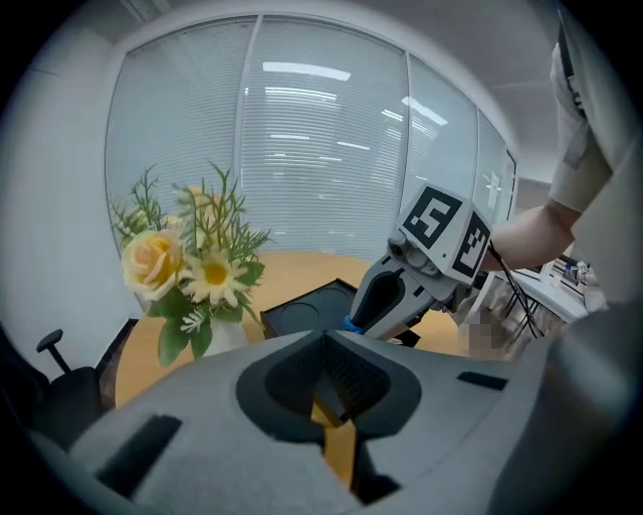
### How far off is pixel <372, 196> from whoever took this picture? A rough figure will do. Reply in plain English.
From the lens, pixel <372, 196> is about 94 cm away.

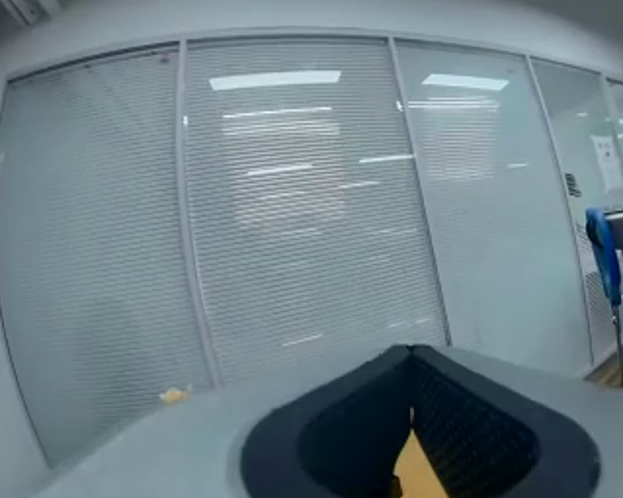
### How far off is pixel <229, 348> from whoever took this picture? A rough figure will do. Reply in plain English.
From the lens, pixel <229, 348> is about 129 cm away.

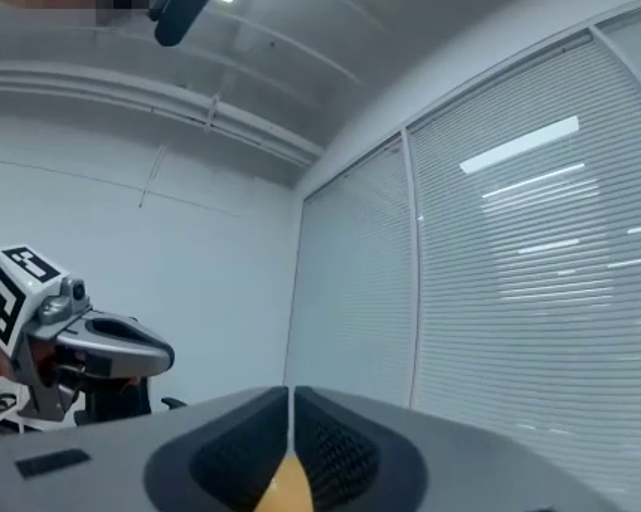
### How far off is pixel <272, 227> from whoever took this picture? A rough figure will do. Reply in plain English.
From the lens, pixel <272, 227> is about 206 cm away.

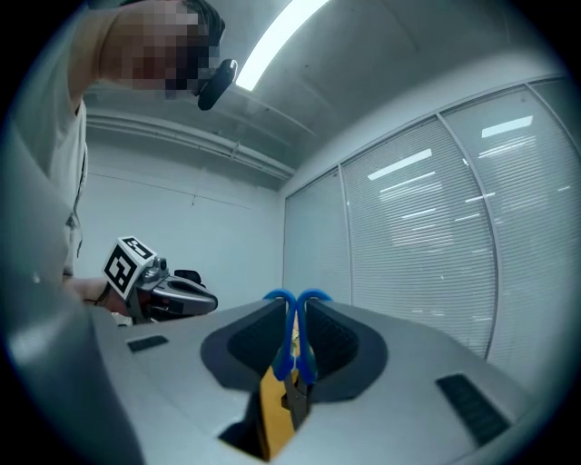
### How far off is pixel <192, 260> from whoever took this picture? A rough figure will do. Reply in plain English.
From the lens, pixel <192, 260> is about 149 cm away.

